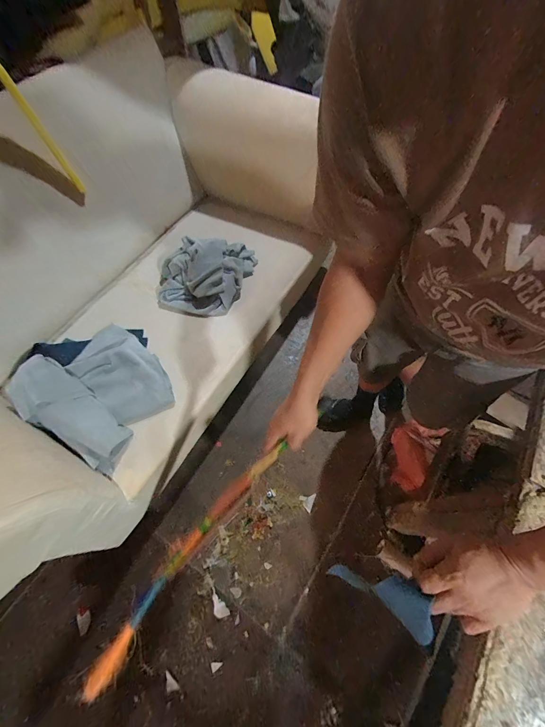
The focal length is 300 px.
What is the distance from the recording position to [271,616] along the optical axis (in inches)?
36.39

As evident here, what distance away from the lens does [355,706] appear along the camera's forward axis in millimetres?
804

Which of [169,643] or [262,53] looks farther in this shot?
[262,53]

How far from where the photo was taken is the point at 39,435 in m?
0.812

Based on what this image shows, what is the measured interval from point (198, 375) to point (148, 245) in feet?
2.187

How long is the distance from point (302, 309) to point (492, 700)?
1231 millimetres

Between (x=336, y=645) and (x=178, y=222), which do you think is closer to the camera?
(x=336, y=645)

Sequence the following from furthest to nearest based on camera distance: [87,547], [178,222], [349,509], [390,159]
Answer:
1. [178,222]
2. [349,509]
3. [87,547]
4. [390,159]

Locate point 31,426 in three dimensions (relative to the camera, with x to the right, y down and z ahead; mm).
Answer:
(-670, 176, 831)

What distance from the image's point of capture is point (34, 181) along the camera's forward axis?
96.3 cm

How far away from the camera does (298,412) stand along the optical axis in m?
0.454

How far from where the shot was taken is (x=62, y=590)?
98.9 centimetres

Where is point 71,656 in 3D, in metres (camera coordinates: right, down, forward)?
(-0.623, 0.905, 0.923)

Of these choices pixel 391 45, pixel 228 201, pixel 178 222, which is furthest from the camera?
pixel 228 201

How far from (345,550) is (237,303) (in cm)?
92.8

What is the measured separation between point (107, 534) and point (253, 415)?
1.923 ft

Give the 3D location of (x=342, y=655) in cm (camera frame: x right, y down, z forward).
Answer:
(20.4, 85.6, 87.4)

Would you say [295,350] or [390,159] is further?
[295,350]

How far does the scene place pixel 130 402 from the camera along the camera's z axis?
36.18 inches

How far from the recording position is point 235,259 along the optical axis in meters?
1.135

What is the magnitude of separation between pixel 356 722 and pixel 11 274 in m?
1.719

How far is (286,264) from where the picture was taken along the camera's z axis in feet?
3.988

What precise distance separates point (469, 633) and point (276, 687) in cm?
79.5
